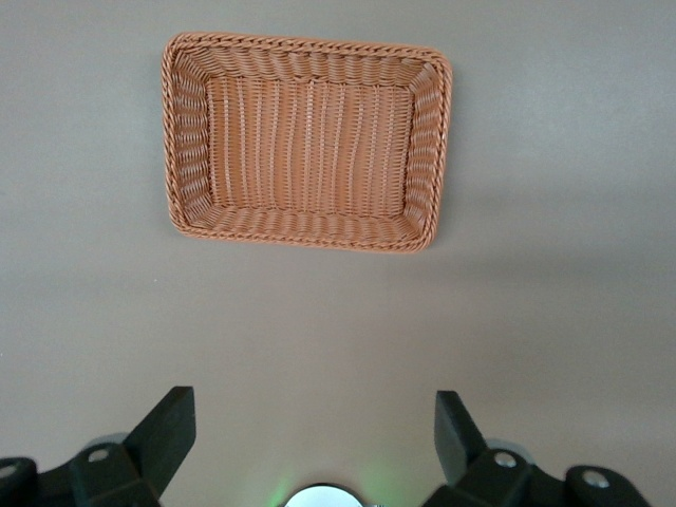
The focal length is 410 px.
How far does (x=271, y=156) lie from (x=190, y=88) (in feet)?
0.43

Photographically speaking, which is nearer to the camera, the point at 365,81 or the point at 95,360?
the point at 365,81

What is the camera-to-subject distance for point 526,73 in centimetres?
52.8

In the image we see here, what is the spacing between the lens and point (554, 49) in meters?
0.52

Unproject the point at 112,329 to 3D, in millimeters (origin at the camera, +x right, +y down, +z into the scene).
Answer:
(-357, 111, 635)

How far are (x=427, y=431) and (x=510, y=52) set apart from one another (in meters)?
0.57

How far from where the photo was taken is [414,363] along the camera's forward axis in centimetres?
63.2

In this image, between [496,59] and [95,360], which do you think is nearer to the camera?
[496,59]

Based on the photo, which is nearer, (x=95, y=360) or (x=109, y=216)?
(x=109, y=216)

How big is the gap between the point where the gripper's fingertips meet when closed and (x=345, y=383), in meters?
0.50

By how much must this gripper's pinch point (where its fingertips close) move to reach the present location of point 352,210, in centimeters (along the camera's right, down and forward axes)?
(2.6, -12.8, 41.0)

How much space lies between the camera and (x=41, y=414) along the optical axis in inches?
26.58

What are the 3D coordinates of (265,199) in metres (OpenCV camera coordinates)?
(-0.106, -0.083, 0.576)

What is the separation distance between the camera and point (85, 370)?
65.3cm

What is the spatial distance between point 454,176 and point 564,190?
0.506 feet

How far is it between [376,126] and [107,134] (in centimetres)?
37.2

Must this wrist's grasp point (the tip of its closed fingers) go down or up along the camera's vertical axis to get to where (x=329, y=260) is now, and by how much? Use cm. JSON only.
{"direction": "up", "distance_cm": 5.9}

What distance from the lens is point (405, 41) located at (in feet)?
1.72

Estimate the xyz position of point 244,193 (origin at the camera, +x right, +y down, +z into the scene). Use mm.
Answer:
(-136, -90, 574)

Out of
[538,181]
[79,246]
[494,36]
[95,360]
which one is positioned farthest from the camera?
[95,360]

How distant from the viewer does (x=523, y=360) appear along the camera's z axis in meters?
0.62

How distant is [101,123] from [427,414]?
647 millimetres

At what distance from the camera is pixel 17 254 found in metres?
0.61

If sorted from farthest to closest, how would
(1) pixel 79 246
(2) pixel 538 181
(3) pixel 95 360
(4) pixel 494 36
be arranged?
(3) pixel 95 360 → (1) pixel 79 246 → (2) pixel 538 181 → (4) pixel 494 36

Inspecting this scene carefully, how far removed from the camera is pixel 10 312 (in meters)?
0.63

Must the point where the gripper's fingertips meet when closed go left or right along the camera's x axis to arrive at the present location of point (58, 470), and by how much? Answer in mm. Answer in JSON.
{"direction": "left", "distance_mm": 65}

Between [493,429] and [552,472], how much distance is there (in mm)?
132
